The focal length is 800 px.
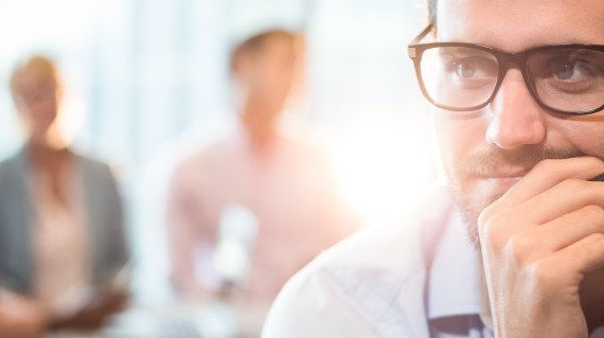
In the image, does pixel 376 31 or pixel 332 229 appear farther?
pixel 376 31

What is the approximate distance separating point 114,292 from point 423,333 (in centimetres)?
135

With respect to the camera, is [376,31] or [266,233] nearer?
[266,233]

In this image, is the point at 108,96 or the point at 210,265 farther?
the point at 108,96

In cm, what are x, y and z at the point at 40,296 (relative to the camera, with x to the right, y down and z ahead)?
(-72, 35, 228)

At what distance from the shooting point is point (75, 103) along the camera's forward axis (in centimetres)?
249

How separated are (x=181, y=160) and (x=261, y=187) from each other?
0.78ft

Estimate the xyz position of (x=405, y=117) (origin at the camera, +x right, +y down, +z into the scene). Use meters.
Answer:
(0.43, -0.21, 3.29)

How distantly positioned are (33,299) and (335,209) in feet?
2.86

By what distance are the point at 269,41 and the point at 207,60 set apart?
4.27 feet

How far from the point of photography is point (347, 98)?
3.62 m

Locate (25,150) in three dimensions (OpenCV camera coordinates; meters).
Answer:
(-0.79, -0.05, 2.35)

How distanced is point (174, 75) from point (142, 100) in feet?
0.56

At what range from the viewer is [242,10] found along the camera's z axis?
138 inches

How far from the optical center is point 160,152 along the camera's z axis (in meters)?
3.46

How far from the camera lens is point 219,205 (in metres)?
2.28

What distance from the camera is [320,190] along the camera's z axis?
231 centimetres

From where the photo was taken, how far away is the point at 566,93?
571 mm

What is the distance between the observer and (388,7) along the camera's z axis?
3534mm

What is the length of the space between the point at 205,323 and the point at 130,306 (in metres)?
0.27

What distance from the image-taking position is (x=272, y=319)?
0.72 m
